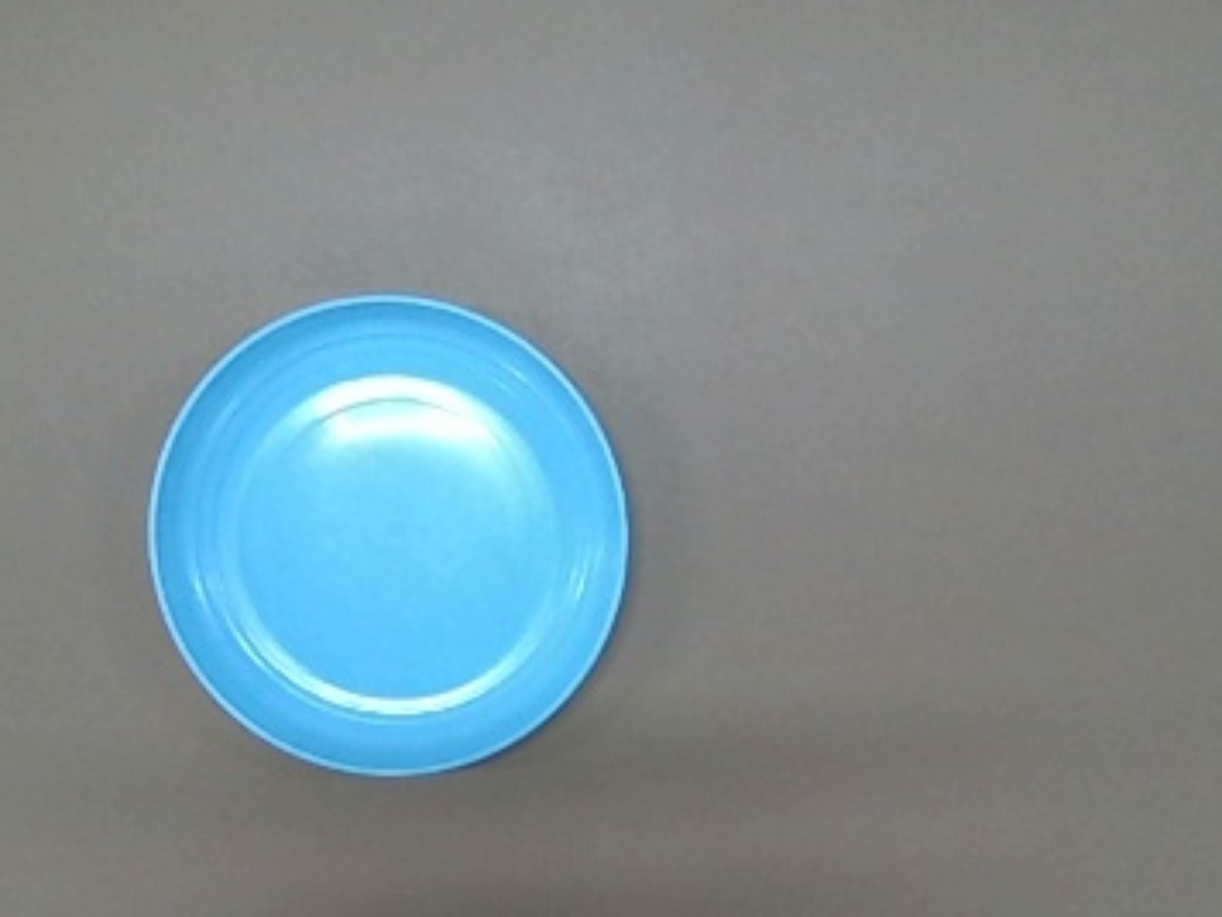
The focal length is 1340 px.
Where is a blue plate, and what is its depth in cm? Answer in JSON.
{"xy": [386, 530], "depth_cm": 56.1}
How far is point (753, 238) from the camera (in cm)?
55.1
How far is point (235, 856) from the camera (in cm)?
58.8
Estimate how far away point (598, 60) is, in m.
0.543
